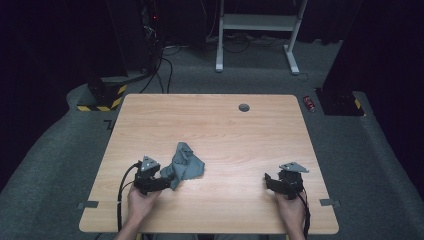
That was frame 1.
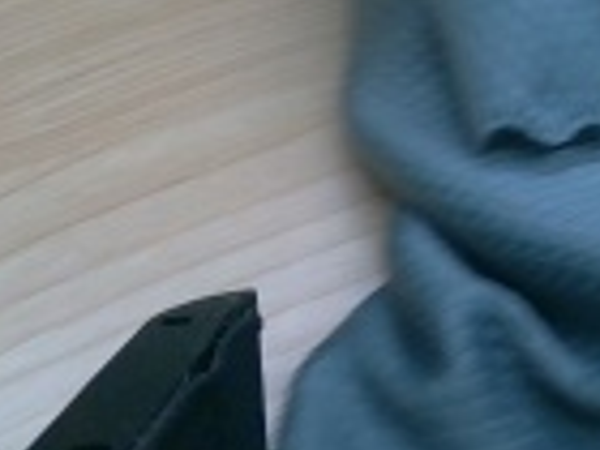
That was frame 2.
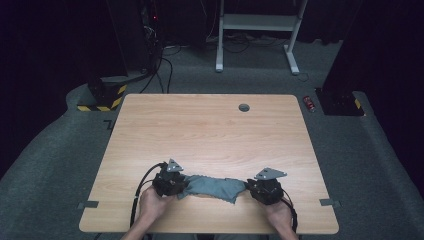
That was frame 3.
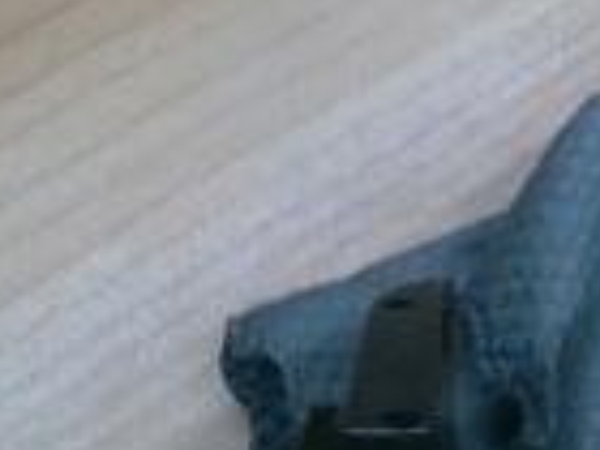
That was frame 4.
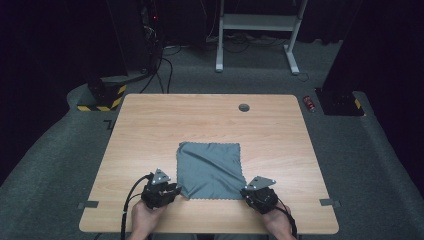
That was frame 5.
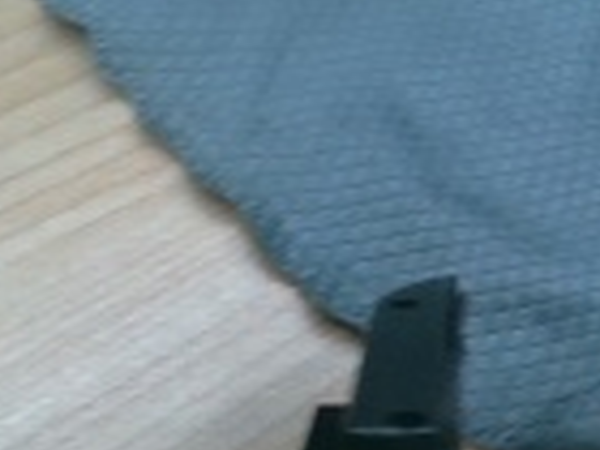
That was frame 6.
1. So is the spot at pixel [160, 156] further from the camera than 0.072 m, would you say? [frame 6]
Yes
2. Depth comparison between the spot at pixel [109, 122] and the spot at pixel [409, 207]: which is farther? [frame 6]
The spot at pixel [109, 122]
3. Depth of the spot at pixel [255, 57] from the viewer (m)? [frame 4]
0.151 m
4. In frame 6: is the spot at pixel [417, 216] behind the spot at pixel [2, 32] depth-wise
No
